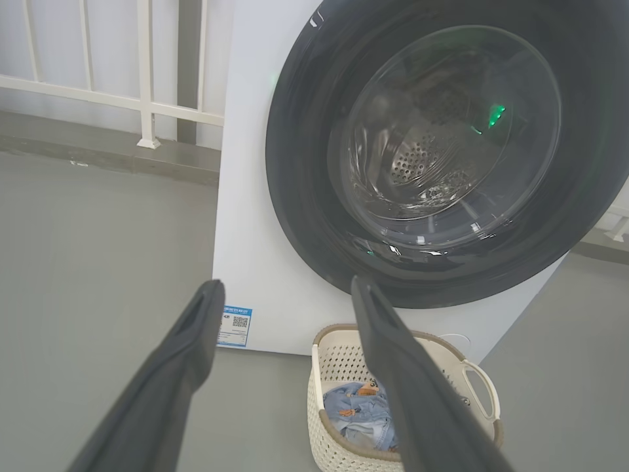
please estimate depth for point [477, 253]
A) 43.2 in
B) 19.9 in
B
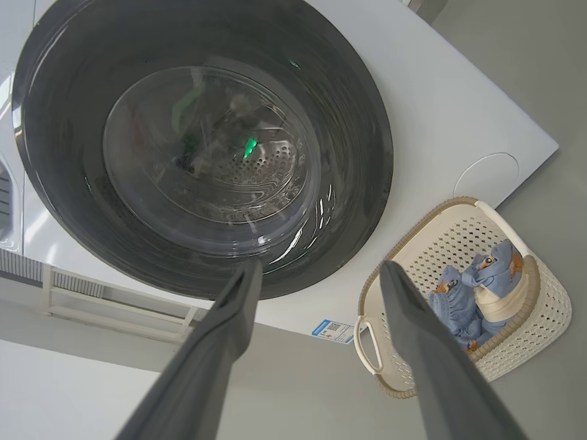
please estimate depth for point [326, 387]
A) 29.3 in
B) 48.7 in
A
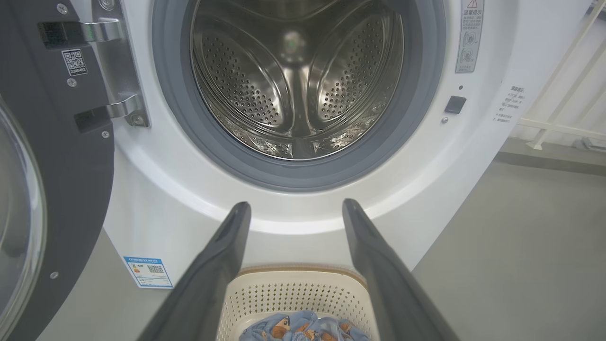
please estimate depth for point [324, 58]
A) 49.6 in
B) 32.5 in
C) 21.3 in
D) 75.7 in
C
